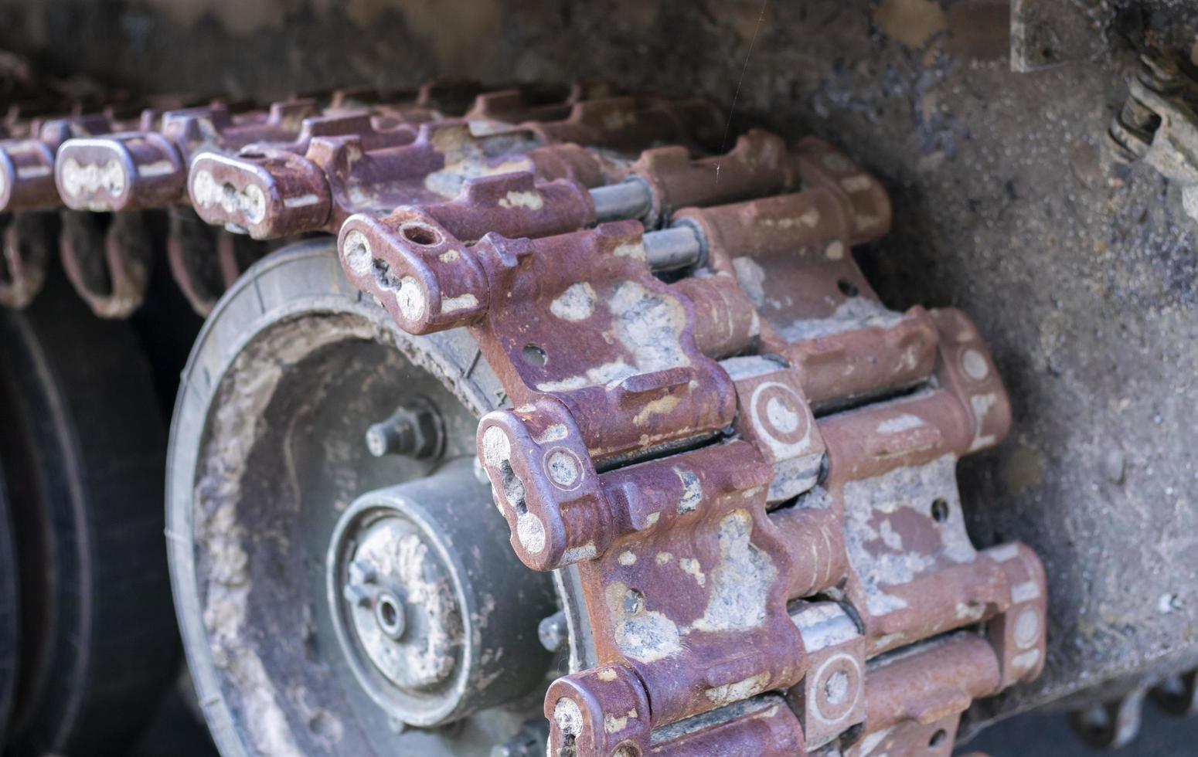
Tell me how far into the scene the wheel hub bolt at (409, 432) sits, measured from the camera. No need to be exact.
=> Approximately 1.6 m.
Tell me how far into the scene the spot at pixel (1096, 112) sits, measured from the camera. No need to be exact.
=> Approximately 1.5 m.
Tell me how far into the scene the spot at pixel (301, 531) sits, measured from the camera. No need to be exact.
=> Approximately 1.8 m.
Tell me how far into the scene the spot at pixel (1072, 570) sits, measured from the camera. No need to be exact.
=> Approximately 1.5 m.
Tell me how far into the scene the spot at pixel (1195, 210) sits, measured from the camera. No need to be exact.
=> Approximately 1.4 m.
